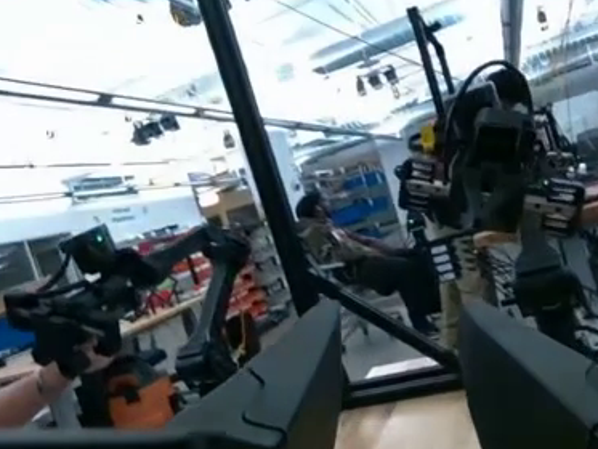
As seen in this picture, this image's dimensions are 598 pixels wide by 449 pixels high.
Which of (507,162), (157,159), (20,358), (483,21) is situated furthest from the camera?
(157,159)

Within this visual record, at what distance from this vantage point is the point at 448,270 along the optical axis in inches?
94.97

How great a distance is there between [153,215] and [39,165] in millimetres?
1123

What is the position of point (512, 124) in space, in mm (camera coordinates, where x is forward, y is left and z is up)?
(495, -211, 99)

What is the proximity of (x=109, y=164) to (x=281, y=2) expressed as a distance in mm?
2375

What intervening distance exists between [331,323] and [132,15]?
13.261 feet

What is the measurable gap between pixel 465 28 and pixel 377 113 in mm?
1206

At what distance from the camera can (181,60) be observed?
4.56 meters

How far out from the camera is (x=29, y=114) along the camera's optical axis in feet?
17.22

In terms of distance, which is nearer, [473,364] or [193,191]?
[473,364]

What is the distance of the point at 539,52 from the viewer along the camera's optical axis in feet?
15.97

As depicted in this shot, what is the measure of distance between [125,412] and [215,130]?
3.25 metres

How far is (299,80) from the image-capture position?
544.8cm

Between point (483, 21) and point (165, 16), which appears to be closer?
point (165, 16)

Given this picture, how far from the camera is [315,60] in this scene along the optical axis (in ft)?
17.86

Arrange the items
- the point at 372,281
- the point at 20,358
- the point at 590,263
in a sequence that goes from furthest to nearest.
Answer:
the point at 372,281 → the point at 20,358 → the point at 590,263

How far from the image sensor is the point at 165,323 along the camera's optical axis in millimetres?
3960

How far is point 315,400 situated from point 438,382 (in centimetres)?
77.0

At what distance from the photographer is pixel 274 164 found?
0.86 metres

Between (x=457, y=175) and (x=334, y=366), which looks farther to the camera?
(x=457, y=175)

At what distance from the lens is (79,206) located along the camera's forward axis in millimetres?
5387

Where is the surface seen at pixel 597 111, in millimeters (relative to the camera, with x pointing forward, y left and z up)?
(4562, -2771, 1053)

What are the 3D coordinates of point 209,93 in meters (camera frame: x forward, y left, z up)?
(5.289, 0.875, 1.297)
